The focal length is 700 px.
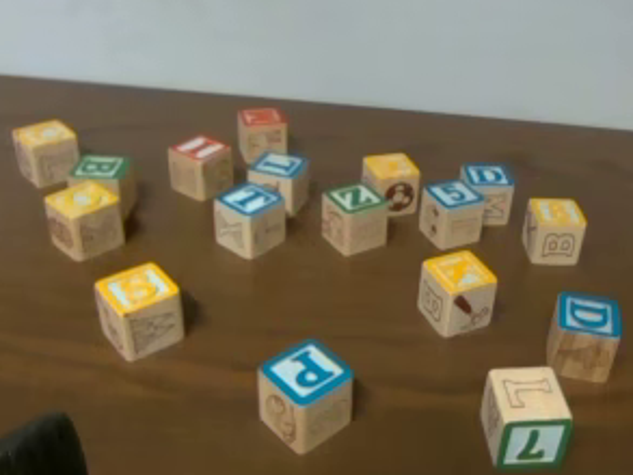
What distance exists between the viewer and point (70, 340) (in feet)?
1.196

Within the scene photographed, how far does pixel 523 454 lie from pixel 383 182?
208 millimetres

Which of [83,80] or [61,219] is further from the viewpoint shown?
[83,80]

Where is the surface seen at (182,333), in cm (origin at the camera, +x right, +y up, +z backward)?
(-6.4, -4.7, -36.2)

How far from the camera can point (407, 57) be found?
0.591 metres

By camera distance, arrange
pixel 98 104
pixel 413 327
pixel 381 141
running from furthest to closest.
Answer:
pixel 98 104, pixel 381 141, pixel 413 327

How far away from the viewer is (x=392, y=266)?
41.8cm

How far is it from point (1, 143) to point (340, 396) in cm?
35.9

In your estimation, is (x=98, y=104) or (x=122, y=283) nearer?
(x=122, y=283)

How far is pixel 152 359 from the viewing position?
352 millimetres

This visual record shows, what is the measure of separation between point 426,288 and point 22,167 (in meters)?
0.290

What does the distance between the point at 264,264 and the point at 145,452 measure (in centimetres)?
14.0

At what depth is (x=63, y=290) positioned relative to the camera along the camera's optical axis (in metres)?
0.397

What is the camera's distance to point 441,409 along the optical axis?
32.4 cm

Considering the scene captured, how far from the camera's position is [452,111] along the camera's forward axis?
0.612 meters

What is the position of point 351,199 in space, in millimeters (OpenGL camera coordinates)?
(22, 23, -421)

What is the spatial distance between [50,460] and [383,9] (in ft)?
1.756

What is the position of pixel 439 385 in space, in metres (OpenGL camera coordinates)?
(0.060, -0.071, -0.335)

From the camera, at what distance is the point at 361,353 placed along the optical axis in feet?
1.165

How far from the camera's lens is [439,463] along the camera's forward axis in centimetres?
29.8

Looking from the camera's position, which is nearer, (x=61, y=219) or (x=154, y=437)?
(x=154, y=437)

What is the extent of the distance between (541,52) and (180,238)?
1.117 ft

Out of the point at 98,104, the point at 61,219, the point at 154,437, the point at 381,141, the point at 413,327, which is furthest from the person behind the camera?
the point at 98,104
